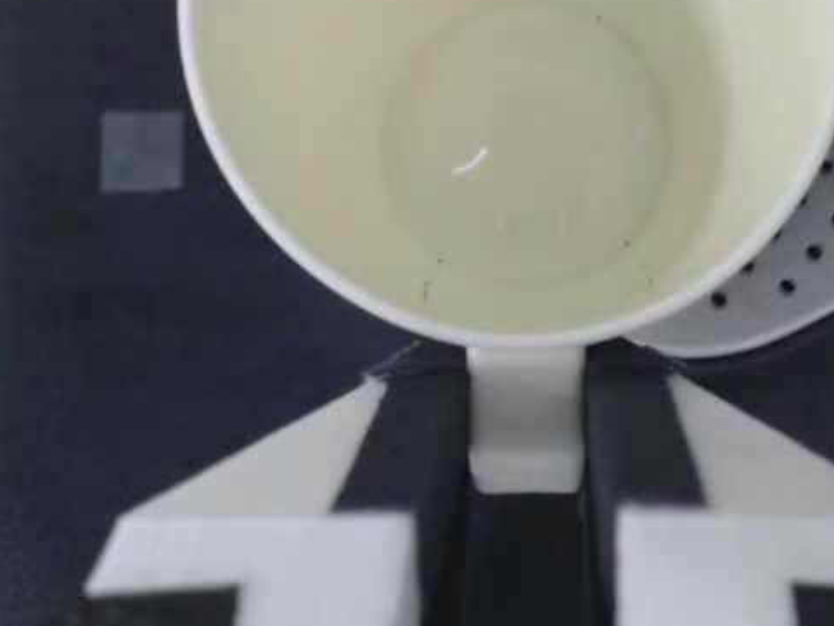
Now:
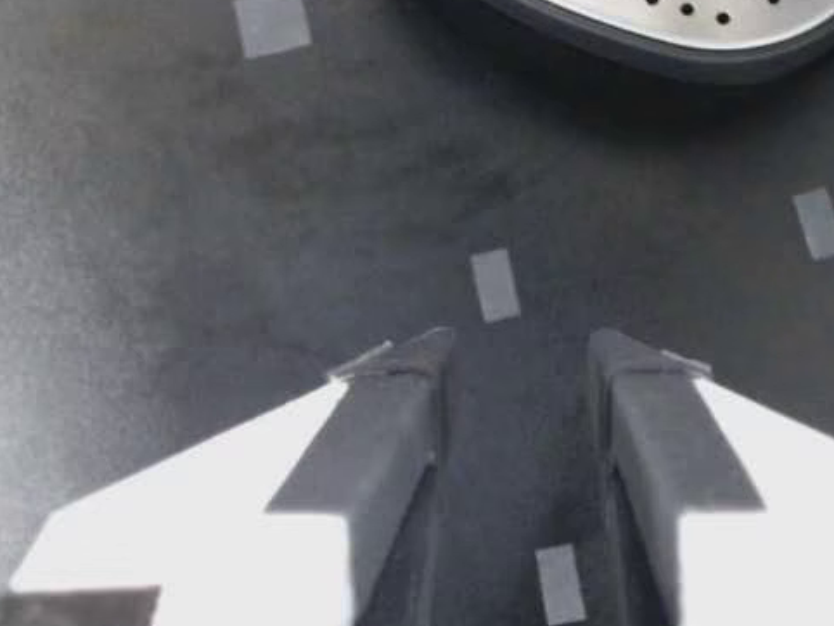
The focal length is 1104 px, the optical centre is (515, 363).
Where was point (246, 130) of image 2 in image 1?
[79, 285]
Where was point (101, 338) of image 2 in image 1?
out of view
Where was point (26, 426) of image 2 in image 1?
out of view
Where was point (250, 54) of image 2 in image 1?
[104, 190]
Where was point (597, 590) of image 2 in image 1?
out of view
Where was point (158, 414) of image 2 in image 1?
out of view
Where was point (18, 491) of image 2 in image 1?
out of view
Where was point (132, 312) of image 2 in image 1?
out of view
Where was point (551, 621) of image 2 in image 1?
out of view
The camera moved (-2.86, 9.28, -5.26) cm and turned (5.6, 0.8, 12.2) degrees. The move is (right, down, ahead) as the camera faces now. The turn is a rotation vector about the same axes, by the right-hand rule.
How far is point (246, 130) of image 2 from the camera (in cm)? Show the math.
Same point in image 1: (79, 285)
Lens distortion: small
Corrected for the turn = (79, 285) rotated by (-5.6, -0.8, -12.2) degrees = (65, 488)
Shift in y = 488 - 130 = 358 px
Pixels from centre = 488 - 363 = 125 px
Depth = (focal length × move down - pixels from centre × move ahead) / shift = (1104 × 9.28 - 125 × (-5.26)) / 358 = (10245.12 - (-657.5)) / 358 = 10902.62 / 358 = 30.5 cm
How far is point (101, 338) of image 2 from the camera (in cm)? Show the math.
Same point in image 1: out of view, so can't triangulate
Estimated depth ≈ 29.1 cm
